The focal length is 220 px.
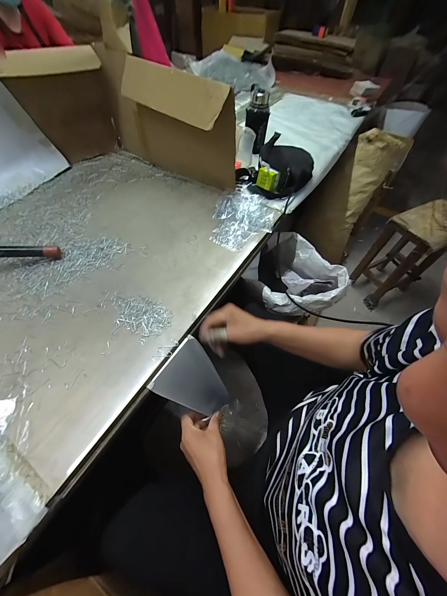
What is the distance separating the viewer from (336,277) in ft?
2.184

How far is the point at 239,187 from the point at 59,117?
63.9 centimetres

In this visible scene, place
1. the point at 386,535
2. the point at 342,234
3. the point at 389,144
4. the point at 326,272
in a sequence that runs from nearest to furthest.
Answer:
the point at 386,535, the point at 326,272, the point at 389,144, the point at 342,234

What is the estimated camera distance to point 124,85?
0.614 meters

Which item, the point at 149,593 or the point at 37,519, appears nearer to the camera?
the point at 37,519

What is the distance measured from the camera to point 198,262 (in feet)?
1.769

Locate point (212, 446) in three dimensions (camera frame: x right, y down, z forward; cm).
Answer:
(-1.8, 25.0, 37.5)

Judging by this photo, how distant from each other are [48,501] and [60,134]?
39.65 inches

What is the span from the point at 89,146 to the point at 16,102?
0.681 ft

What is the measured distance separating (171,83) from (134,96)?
170 millimetres

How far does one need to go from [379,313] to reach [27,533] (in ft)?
5.404

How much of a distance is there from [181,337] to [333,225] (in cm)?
143.7

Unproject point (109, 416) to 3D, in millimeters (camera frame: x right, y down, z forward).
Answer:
(-178, 186, 348)

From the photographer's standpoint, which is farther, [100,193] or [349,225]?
[349,225]

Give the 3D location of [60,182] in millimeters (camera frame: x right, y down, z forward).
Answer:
(-526, -375, 720)

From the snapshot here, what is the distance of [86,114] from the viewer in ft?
2.459

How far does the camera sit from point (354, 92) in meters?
1.426

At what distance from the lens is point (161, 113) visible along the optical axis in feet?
1.905

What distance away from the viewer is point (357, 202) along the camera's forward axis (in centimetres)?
140.7

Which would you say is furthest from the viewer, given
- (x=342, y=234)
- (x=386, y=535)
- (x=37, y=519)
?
(x=342, y=234)

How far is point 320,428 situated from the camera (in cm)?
28.9

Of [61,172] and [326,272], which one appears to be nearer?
[326,272]

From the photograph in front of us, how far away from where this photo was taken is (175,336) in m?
0.426
